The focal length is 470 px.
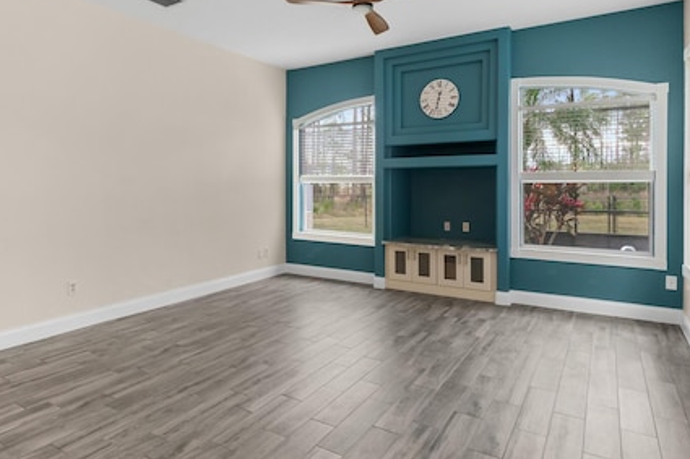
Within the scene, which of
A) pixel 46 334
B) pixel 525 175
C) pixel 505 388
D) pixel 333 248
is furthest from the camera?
pixel 333 248

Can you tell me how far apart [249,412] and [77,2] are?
3728 mm

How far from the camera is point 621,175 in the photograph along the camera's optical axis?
479 cm

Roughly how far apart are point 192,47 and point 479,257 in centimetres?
394

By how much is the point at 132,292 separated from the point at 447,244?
3.45 m

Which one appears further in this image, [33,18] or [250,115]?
[250,115]

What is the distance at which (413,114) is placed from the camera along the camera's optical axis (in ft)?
18.6

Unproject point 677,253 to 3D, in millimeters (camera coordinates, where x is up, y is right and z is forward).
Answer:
(-198, 2974, 4551)

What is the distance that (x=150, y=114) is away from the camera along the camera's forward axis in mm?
4638

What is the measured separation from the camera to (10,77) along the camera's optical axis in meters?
3.44

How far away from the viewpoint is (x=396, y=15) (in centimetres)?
451

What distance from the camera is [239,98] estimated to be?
580 centimetres

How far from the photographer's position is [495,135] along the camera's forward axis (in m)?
5.14

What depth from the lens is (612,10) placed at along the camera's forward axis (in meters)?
4.56

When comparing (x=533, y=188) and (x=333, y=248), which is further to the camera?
(x=333, y=248)

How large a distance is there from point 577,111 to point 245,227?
157 inches

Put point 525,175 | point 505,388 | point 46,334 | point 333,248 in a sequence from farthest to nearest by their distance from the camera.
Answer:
point 333,248 > point 525,175 > point 46,334 > point 505,388

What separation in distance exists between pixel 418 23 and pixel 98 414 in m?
4.37

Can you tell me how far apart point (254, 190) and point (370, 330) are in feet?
8.94

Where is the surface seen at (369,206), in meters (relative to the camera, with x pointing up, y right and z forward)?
(0.32, 0.30, 6.37)

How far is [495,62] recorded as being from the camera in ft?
16.7

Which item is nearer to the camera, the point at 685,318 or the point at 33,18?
the point at 33,18

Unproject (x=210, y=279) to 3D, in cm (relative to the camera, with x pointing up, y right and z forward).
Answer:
(-58, -160, 551)
